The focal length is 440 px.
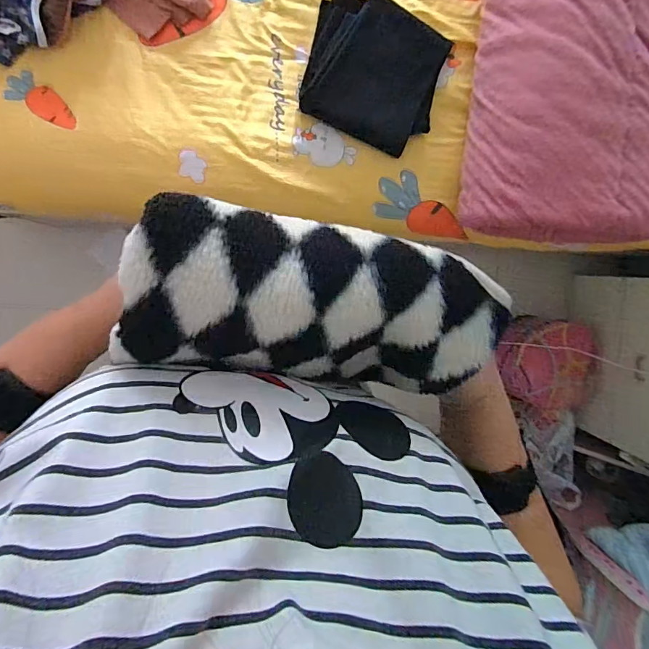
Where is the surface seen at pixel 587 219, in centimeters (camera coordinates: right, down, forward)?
(51.2, -20.8, 88.0)

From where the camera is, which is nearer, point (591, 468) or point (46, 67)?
point (46, 67)

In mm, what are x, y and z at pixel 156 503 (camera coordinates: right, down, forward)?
(-81, 85, 211)

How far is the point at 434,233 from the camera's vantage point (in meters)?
1.009

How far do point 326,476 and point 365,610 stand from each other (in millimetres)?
64

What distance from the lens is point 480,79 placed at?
2.905 feet

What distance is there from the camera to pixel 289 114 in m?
0.895

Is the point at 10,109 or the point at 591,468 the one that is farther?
the point at 591,468

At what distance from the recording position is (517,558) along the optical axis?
0.284 meters

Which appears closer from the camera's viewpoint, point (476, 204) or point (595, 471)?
point (476, 204)

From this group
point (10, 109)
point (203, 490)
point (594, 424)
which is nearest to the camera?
point (203, 490)

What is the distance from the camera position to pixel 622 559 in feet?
3.650

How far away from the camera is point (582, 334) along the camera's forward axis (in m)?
1.539

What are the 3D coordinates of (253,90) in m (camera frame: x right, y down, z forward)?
(-0.148, -0.483, 0.876)

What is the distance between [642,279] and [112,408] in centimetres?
147.8

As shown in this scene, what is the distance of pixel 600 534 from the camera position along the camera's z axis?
118.6cm

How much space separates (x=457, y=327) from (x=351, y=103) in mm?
740

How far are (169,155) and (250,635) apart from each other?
2.867 ft

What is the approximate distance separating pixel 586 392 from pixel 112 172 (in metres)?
1.492

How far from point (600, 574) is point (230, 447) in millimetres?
1235

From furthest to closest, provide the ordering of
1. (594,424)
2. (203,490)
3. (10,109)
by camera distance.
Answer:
(594,424), (10,109), (203,490)

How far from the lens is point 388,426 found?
0.968ft

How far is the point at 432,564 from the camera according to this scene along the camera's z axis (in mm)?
242
